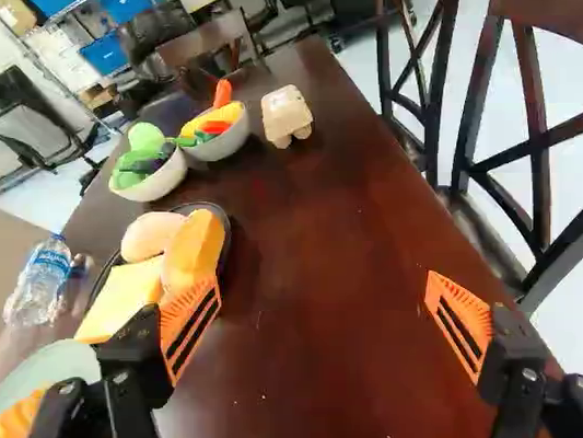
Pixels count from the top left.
### From where this photo was taken, how far away is the point at (563, 171)?
a. 3013 mm
b. 519 mm
c. 933 mm
d. 1676 mm
c

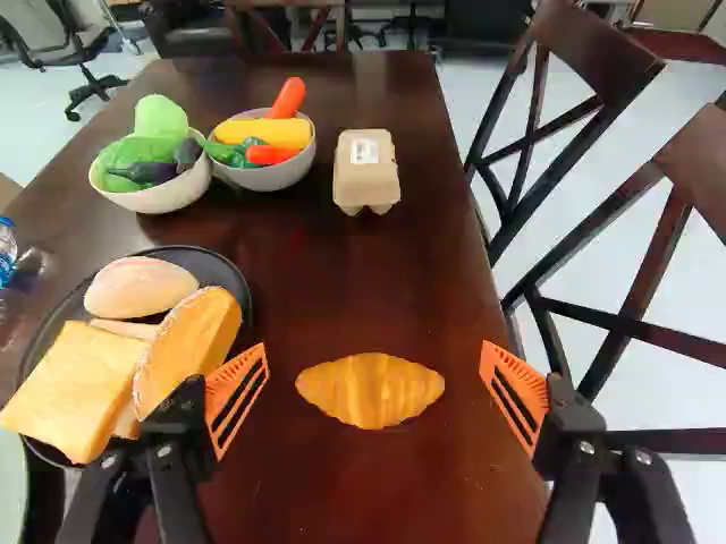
### From where this photo was taken, how far away is the egg carton at (365, 171)?
a. 134 mm
b. 376 mm
c. 225 mm
b

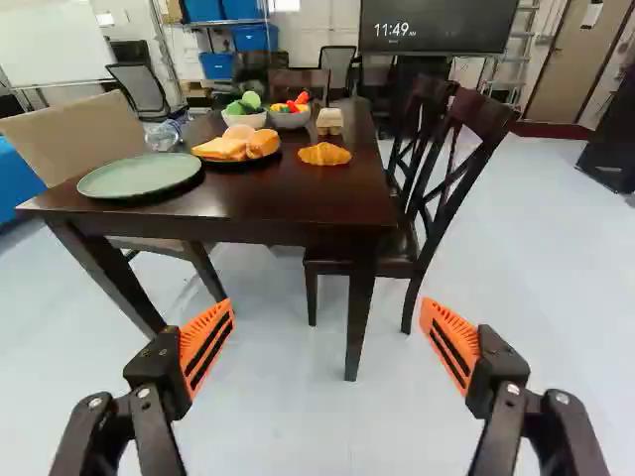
### From where this photo was taken, how far away is the point at (373, 319)?
a. 1058 mm
b. 2122 mm
c. 4258 mm
d. 527 mm
a

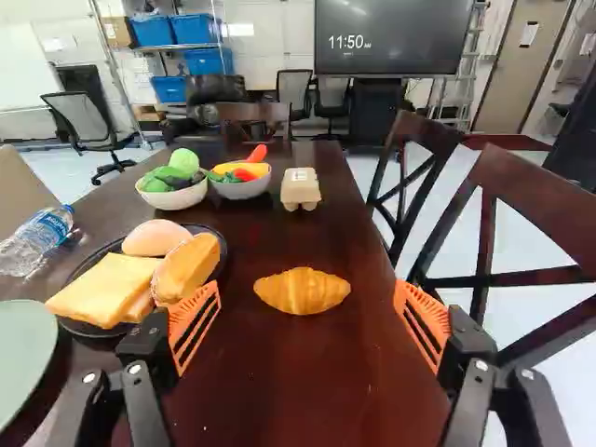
### From where this photo was taken, how far away is the bread slices at (103, 290)?
a. 160 mm
b. 313 mm
c. 81 mm
b

